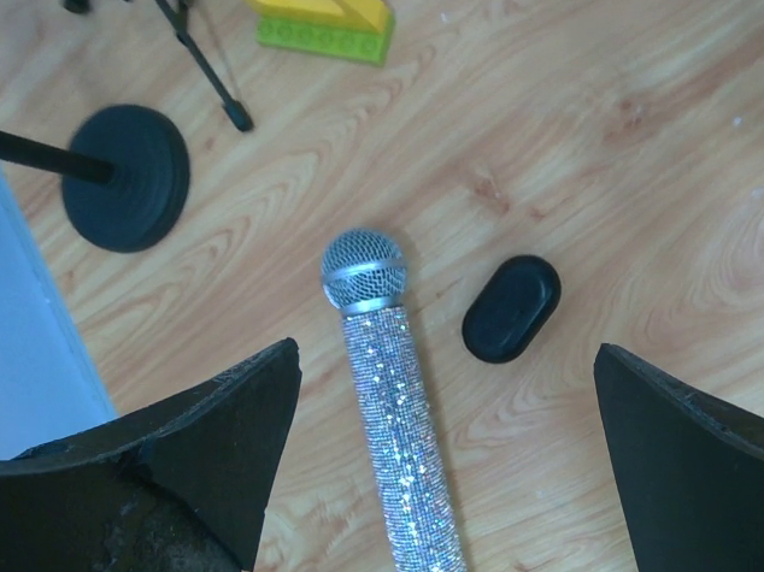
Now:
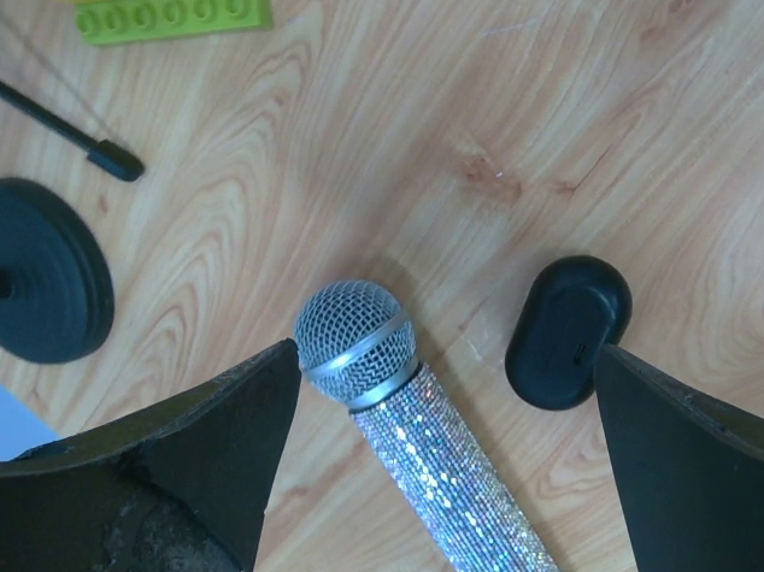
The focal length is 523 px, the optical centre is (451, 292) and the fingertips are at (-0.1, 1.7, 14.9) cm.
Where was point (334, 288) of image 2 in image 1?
[362, 231]
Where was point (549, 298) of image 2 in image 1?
[507, 276]
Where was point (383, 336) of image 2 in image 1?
[388, 265]
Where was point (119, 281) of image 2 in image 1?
[193, 201]
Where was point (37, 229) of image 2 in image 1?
[155, 143]
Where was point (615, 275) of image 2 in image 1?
[555, 275]
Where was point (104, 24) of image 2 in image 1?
[275, 31]
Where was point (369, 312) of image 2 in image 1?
[382, 249]
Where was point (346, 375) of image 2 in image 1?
[355, 281]
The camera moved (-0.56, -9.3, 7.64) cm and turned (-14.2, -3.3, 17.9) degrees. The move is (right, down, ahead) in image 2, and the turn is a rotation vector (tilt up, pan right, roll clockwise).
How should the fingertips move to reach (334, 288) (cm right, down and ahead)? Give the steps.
In image 1: (362, 231)
Lens distortion: small
With the camera's turn undone = (362, 231) rotated by (14.2, 3.3, -17.9) degrees = (353, 124)
Shift in y = 124 - 288 = -164 px
Pixels from centre = 124 - 292 = -168 px
Depth = (focal length × move down - pixels from centre × move ahead) / shift = (523 × (-9.3) - (-168) × 7.64) / (-164) = (-4863.9 - (-1283.52)) / (-164) = -3580.38 / (-164) = 21.8 cm
Right of the camera = (x - centre x) × depth / focal length = (334 - 451) × 21.8 / 523 = -4.9 cm
Down from the camera = (y - centre y) × depth / focal length = (288 - 292) × 21.8 / 523 = -0.2 cm
Offset = (right, down, depth) - fingertips = (-4.9, -0.2, 21.8) - (-0.1, 1.7, 14.9) = (-4.8, -1.9, 6.9) cm
Is that point where the fingertips would close? no
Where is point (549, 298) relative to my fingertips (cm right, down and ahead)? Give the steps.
In image 1: (507, 276)
Lens distortion: small
With the camera's turn undone = (507, 276) rotated by (14.2, 3.3, -17.9) degrees = (512, 121)
Shift in y = 121 - 298 = -177 px
Pixels from centre = 121 - 292 = -171 px
Depth = (focal length × move down - pixels from centre × move ahead) / shift = (523 × (-9.3) - (-171) × 7.64) / (-177) = (-4863.9 - (-1306.44)) / (-177) = -3557.46 / (-177) = 20.1 cm
Right of the camera = (x - centre x) × depth / focal length = (549 - 451) × 20.1 / 523 = 3.8 cm
Down from the camera = (y - centre y) × depth / focal length = (298 - 292) × 20.1 / 523 = 0.2 cm
Offset = (right, down, depth) - fingertips = (3.8, 0.2, 20.1) - (-0.1, 1.7, 14.9) = (3.9, -1.5, 5.2) cm
Is that point where the fingertips would close? no
